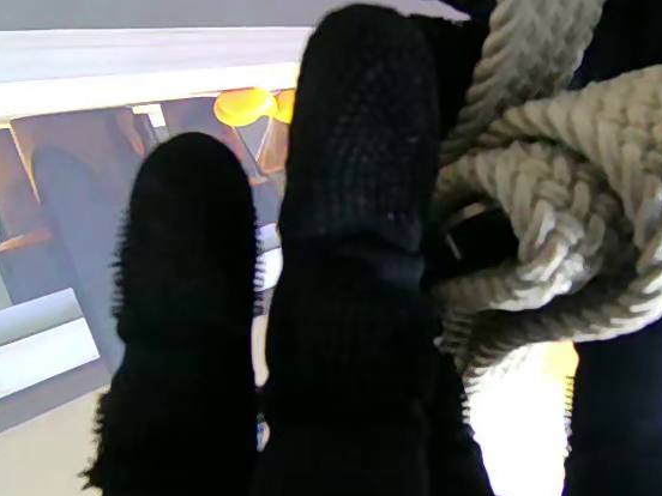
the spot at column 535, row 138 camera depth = 9 centimetres
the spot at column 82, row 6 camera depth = 45 centimetres
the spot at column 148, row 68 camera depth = 48 centimetres
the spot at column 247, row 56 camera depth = 53 centimetres
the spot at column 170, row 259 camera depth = 10 centimetres
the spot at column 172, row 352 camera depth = 10 centimetres
